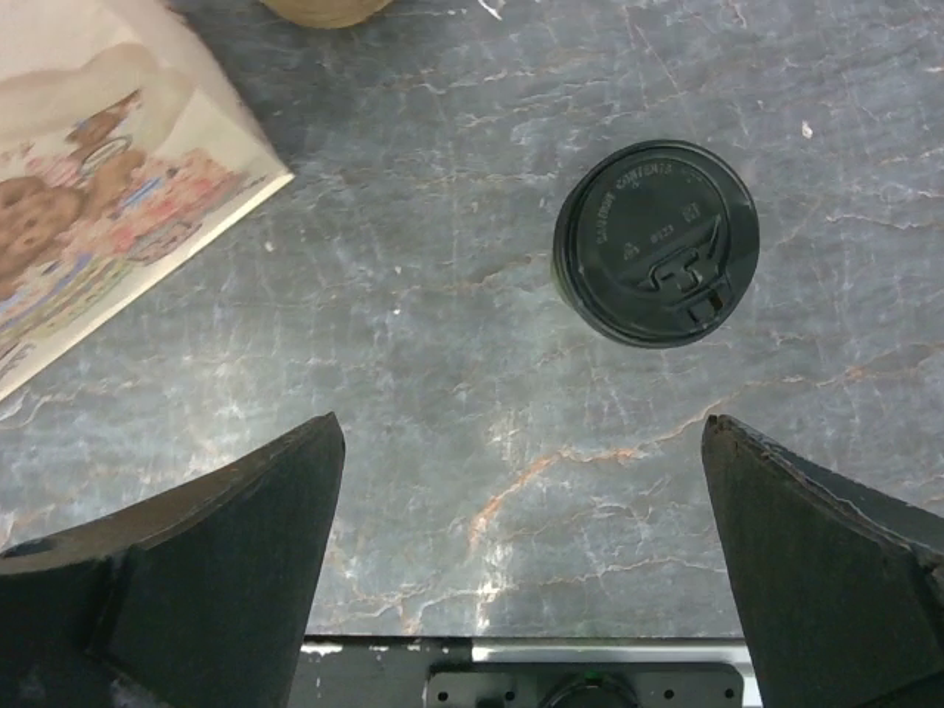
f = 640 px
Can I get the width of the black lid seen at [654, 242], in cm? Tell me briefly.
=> The true width of the black lid seen at [654, 242] is 8.8 cm.
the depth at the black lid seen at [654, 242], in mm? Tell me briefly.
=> In this image, the depth of the black lid seen at [654, 242] is roughly 267 mm.
